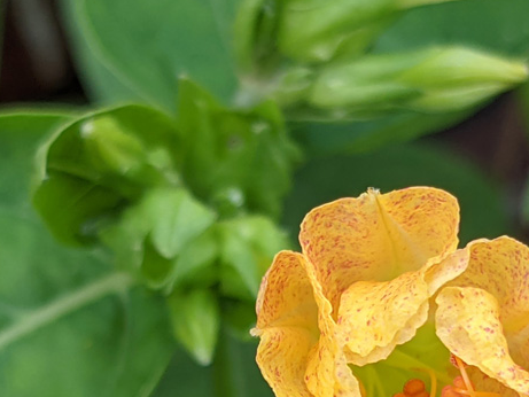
1. Find the true width of the cluster of buds located at (174, 201). Give it in mm.
18 mm
